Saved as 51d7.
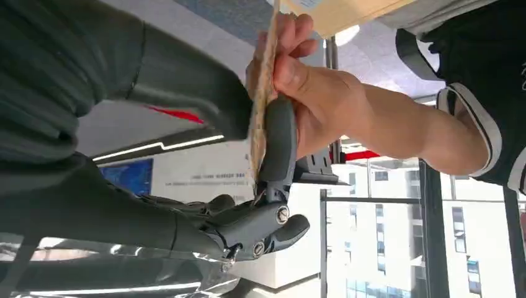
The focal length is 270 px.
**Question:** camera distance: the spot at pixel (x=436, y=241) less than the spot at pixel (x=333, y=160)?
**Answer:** no

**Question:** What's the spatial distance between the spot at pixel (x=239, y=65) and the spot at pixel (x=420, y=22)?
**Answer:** approximately 1.89 meters

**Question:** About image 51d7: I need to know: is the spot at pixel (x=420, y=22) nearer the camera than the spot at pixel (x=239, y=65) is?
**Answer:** yes

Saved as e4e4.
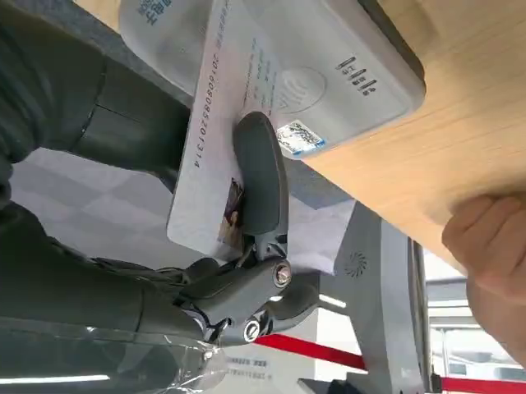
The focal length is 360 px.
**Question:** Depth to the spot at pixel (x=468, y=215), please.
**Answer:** approximately 0.30 meters

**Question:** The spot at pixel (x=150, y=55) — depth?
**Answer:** approximately 0.16 meters

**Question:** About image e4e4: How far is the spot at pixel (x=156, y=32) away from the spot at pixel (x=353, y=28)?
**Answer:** approximately 0.08 meters

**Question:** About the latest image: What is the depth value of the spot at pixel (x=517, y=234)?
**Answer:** approximately 0.27 meters

